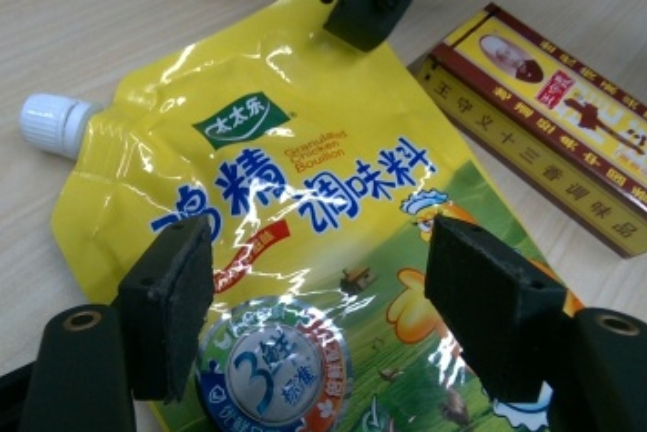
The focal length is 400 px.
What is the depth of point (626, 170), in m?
0.157
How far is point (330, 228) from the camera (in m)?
0.129
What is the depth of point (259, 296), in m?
0.119
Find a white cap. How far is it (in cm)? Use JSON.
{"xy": [55, 124], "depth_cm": 13.3}
